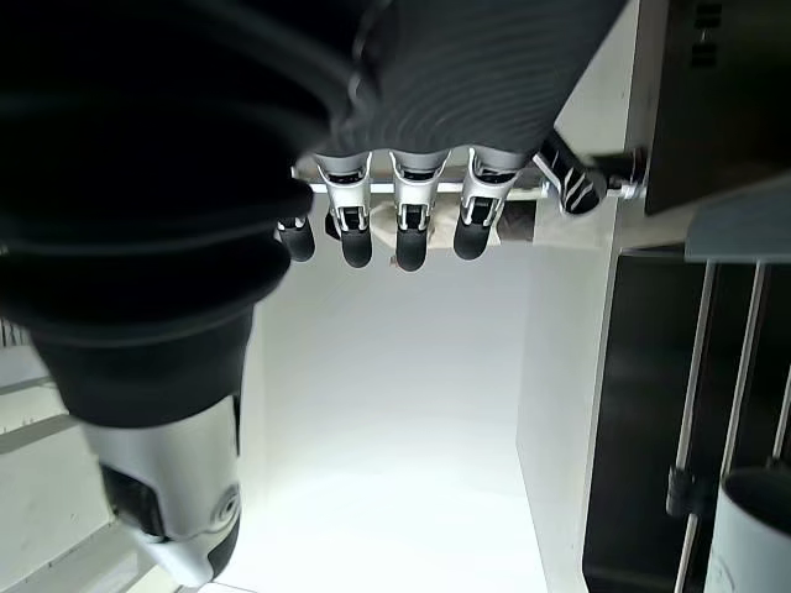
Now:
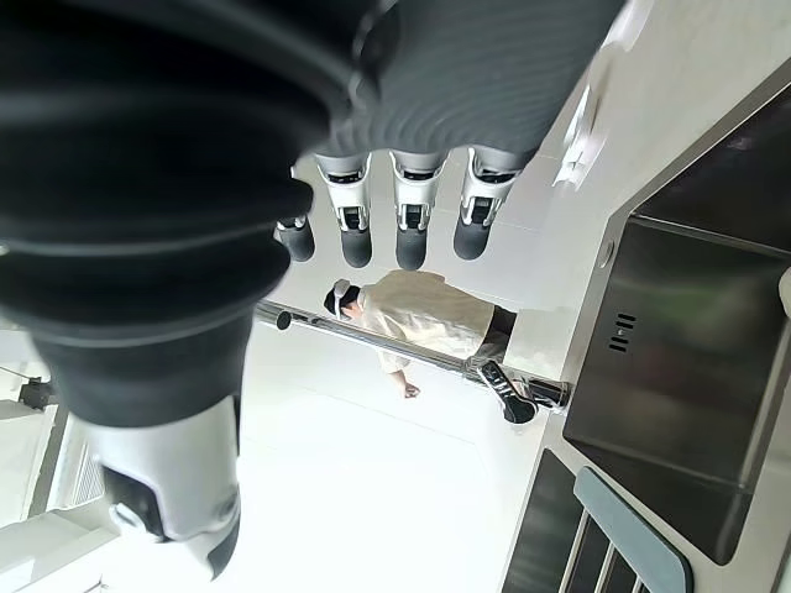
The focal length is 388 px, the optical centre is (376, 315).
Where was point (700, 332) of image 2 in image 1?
out of view
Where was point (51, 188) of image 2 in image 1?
on the gripper
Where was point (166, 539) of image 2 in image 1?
on the gripper
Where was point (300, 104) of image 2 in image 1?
on the gripper
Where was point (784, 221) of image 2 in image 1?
out of view
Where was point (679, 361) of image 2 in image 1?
out of view
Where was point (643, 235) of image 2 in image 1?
out of view
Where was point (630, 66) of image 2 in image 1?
out of view
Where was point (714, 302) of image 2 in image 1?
out of view
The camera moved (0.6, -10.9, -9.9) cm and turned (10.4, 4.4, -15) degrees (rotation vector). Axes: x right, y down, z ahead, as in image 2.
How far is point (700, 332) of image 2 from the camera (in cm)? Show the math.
In image 1: out of view, so can't triangulate
Depth ≈ 41.6 cm
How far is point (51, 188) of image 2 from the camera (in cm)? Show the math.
In image 1: it moves with the camera, so can't triangulate
Depth ≈ 4.0 cm
